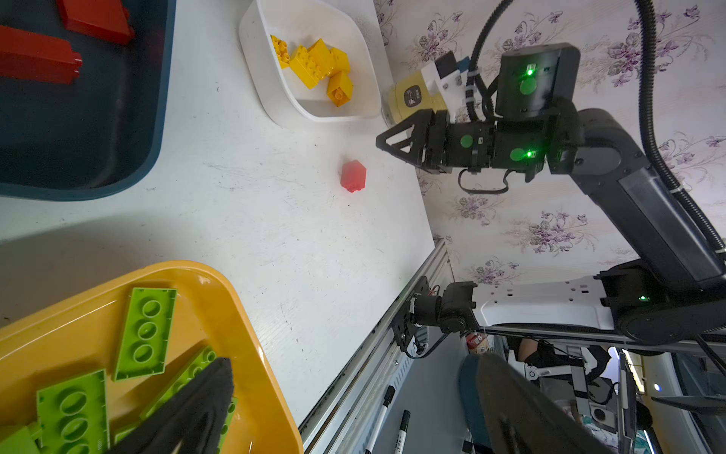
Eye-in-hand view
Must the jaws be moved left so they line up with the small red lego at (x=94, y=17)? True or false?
True.
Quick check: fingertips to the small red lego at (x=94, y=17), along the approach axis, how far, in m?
0.195m.
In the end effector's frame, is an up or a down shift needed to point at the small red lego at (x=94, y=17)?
Up.
